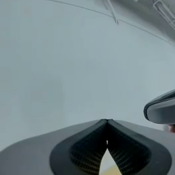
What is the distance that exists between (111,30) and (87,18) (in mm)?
291

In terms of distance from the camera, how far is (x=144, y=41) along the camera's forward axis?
4.221ft

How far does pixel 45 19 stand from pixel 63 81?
0.52 metres

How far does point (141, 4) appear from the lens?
6.255 feet

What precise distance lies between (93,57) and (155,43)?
156.8cm

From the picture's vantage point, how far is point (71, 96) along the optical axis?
1.959ft

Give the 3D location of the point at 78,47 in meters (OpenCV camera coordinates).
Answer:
(-0.074, -0.297, 0.714)

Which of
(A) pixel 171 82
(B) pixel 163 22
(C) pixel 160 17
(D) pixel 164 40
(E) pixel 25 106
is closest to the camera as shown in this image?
(E) pixel 25 106

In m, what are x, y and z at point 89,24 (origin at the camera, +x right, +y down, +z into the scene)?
(0.005, -0.594, 0.840)

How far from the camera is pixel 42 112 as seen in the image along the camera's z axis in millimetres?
511

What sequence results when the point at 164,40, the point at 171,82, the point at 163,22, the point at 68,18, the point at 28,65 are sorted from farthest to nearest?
1. the point at 163,22
2. the point at 164,40
3. the point at 171,82
4. the point at 68,18
5. the point at 28,65

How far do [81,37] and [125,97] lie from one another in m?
0.61

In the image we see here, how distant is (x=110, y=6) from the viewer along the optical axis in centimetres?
114.7

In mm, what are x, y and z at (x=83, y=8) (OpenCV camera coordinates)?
(-70, -829, 876)

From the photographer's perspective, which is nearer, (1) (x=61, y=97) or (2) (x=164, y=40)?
(1) (x=61, y=97)

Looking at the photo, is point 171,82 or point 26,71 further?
point 171,82

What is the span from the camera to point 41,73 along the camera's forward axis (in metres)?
0.56

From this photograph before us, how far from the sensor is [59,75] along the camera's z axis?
1.977 feet

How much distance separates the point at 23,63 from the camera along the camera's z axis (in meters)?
0.53

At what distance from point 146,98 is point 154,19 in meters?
3.25

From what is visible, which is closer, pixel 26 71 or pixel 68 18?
pixel 26 71

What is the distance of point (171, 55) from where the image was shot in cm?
188.5

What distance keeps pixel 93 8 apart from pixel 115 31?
0.40 metres
